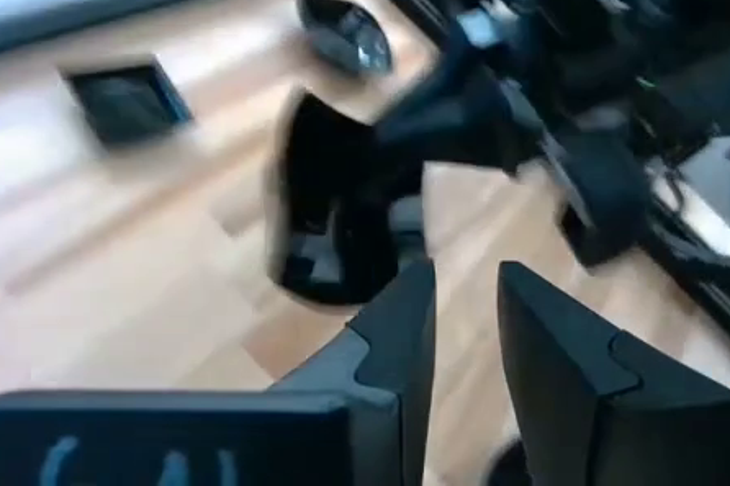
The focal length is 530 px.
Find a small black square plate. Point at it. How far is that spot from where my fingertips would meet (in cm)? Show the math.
Where the fingertips would meet: pixel (477, 288), depth ≈ 11.0 cm
Small black square plate: pixel (126, 95), depth ≈ 35.8 cm
Ahead = object depth - fingertip depth = 35.8 - 11.0 = 24.8 cm
Right of the fingertips ≈ -21.5 cm
Down from the fingertips ≈ -8.7 cm
Straight-line distance = √(ahead² + right² + down²) = √(24.8² + (-21.5)² + (-8.7)²) = 34.0 cm
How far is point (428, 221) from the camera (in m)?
0.442
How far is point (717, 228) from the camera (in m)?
0.660
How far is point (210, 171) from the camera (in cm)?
36.7
